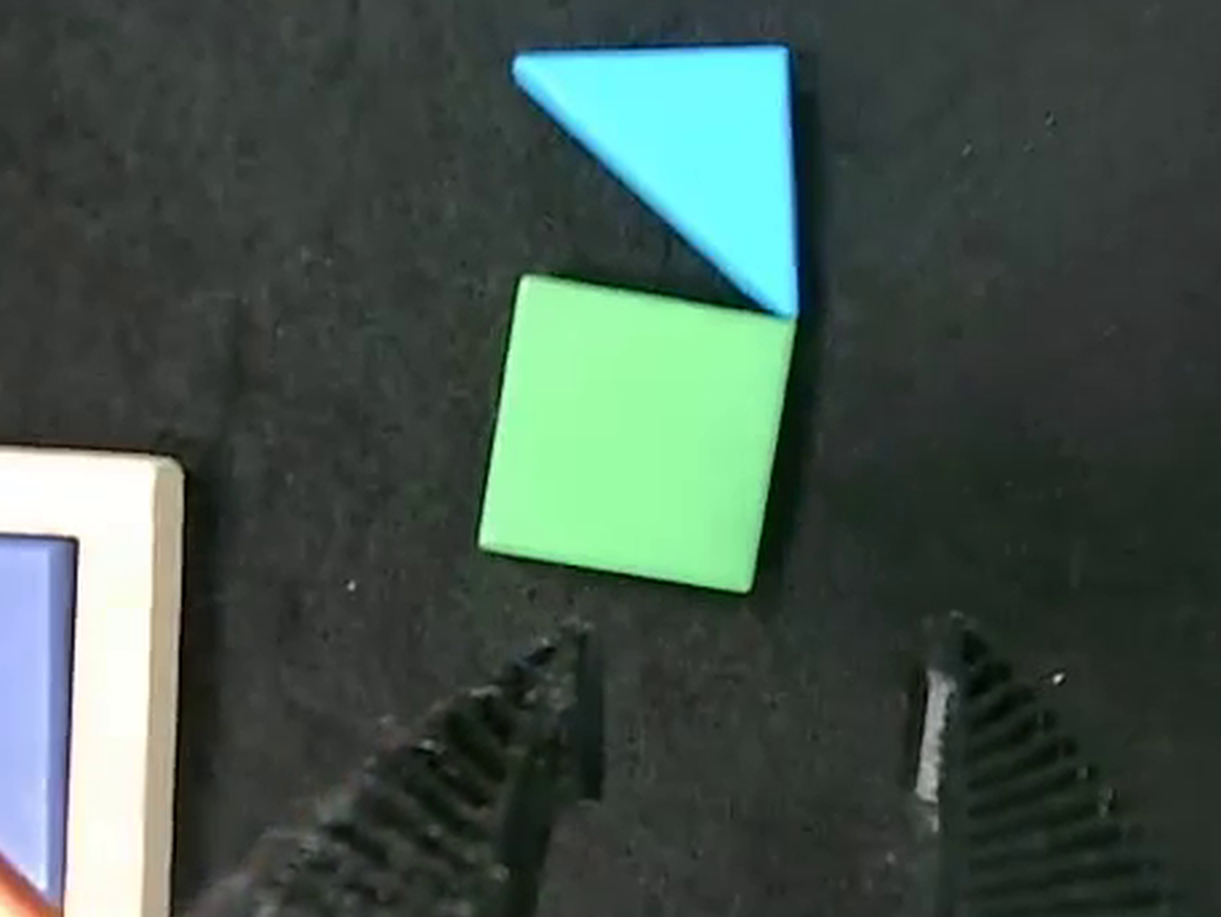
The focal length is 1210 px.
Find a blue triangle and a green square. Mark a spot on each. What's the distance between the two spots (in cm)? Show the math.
Blue triangle: at (689, 123), depth ≈ 15.1 cm
Green square: at (641, 401), depth ≈ 15.3 cm
Difference across the image ≈ 3.5 cm
Depth difference = 15.3 - 15.1 = 0.2 cm
Total distance = sqrt(difference across the image^2 + depth difference^2) = sqrt(3.5^2 + 0.2^2) = 3.5 cm
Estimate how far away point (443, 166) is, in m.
0.159
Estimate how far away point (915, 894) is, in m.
0.166
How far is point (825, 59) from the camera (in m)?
0.160
